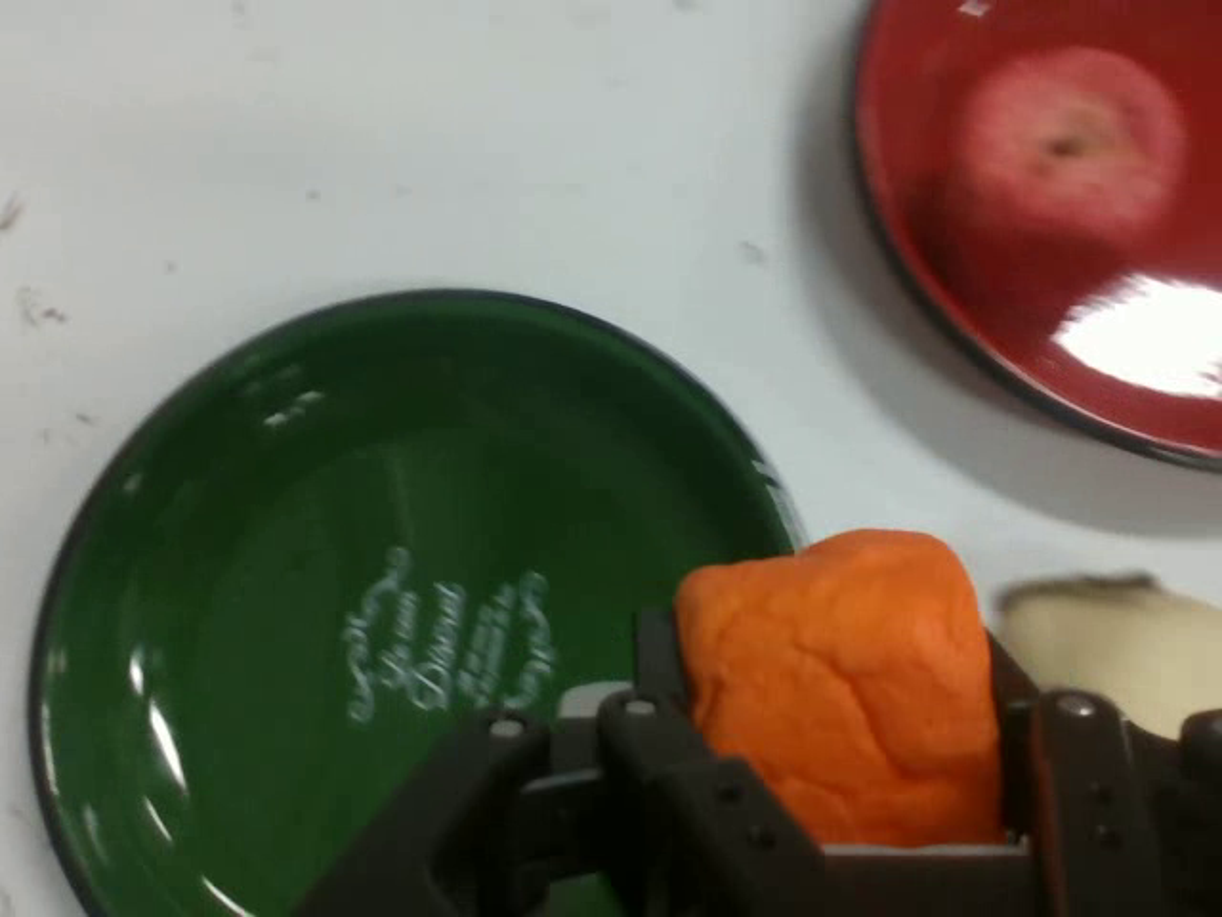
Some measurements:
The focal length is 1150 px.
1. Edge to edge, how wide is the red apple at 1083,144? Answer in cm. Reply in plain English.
Somewhere near 6 centimeters.
